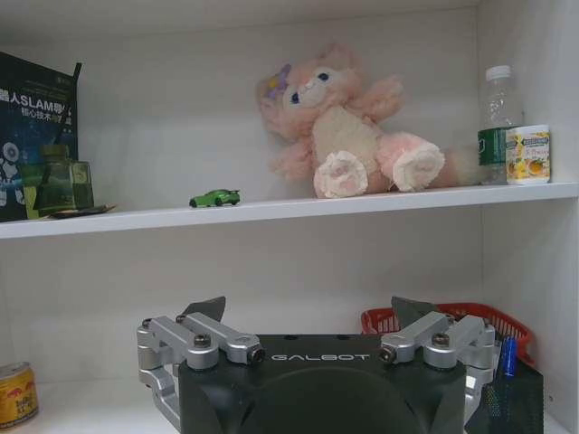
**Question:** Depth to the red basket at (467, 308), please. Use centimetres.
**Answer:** It's about 68.6 cm away.

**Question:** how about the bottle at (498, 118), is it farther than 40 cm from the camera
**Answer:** Yep.

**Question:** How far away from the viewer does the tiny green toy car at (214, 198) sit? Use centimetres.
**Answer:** Depth: 51.2 cm.

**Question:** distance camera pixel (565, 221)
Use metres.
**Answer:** Close to 0.468 m.

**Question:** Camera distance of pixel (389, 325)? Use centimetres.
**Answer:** Roughly 69.2 cm from the viewpoint.

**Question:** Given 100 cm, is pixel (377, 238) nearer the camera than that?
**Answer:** Yep.

